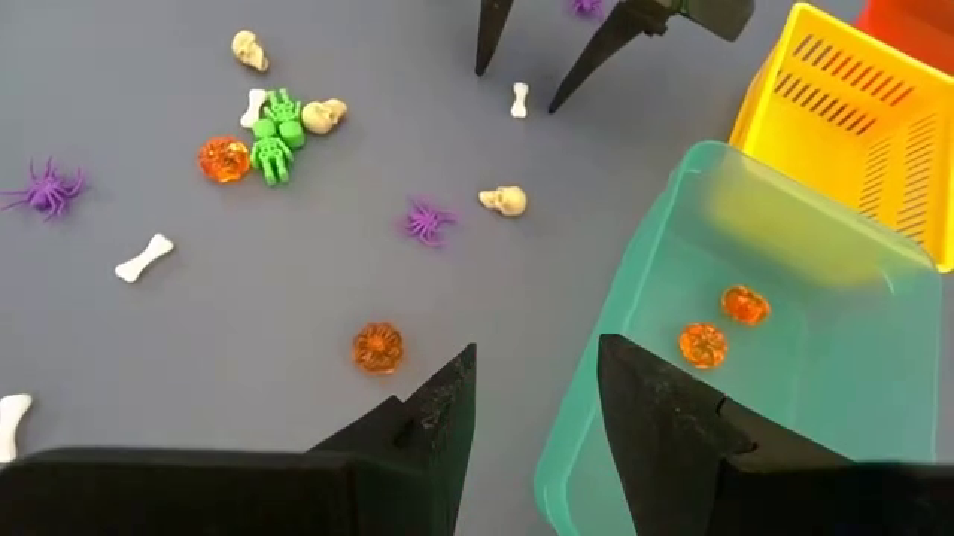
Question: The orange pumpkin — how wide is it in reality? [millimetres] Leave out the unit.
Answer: 22

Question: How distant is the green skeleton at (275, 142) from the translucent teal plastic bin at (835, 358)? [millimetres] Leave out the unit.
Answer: 313

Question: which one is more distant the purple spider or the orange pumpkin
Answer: purple spider

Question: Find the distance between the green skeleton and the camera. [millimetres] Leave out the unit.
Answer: 245

